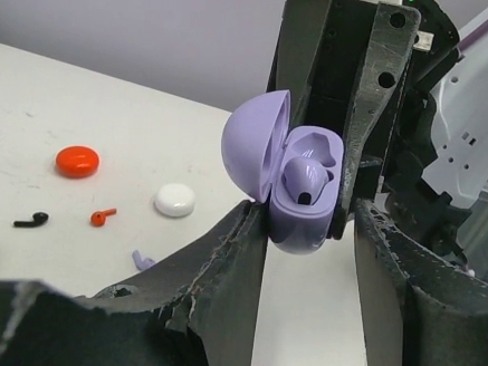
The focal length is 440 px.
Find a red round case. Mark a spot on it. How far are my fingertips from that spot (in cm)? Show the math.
Where the fingertips would meet: pixel (307, 210), depth ~ 14.9 cm
Red round case: pixel (76, 161), depth ~ 53.8 cm
Ahead = object depth - fingertip depth = 53.8 - 14.9 = 38.9 cm
Right of the fingertips ~ -28.6 cm
Down from the fingertips ~ -1.3 cm
Total distance = sqrt(ahead**2 + right**2 + down**2) = sqrt(38.9**2 + (-28.6)**2 + (-1.3)**2) = 48.3 cm
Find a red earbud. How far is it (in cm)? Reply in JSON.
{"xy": [103, 215], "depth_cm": 49.7}
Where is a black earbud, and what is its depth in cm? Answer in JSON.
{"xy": [36, 220], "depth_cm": 46.9}
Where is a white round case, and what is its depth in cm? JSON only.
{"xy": [174, 201], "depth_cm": 54.4}
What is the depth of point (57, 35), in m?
0.767
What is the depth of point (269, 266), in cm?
52.0
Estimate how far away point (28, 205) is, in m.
0.488
